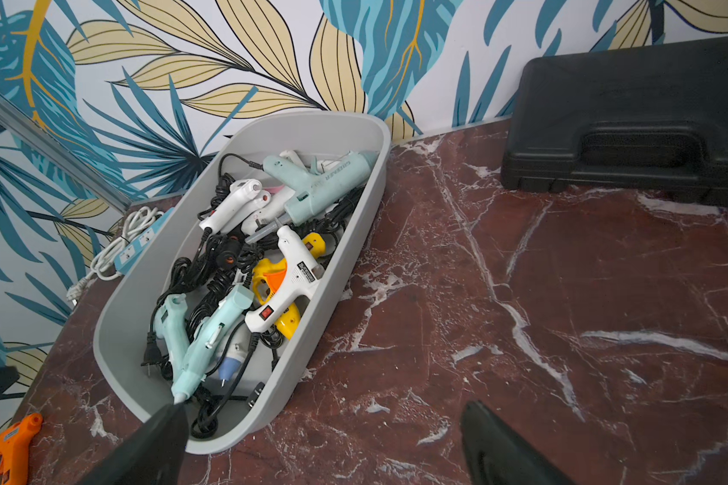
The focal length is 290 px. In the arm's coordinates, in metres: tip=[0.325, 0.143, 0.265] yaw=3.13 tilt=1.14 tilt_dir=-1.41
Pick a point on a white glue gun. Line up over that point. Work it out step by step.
White glue gun: at (304, 272)
Going straight down, the gripper lands at: (411, 466)
Offset right in the image ≈ -0.090 m
Offset up in the image ≈ 0.182 m
Image right, in the arm's axes = (cos(yaw), sin(yaw)) = (cos(3.13), sin(3.13)) = (-1.000, 0.012)
Image up, in the arm's axes = (-sin(yaw), cos(yaw)) = (-0.012, -1.000)
Move = offset right · image right + offset up · image up = -0.090 · (-1.000, 0.012) + 0.182 · (-0.012, -1.000) = (0.088, -0.183) m
Goal = tip + move = (0.325, 0.143) + (0.088, -0.183) = (0.413, -0.040) m
Distance to move = √(0.088² + (-0.183)²) = 0.203 m
Lined up already (within 0.02 m)? 0.203 ≥ 0.02, so no
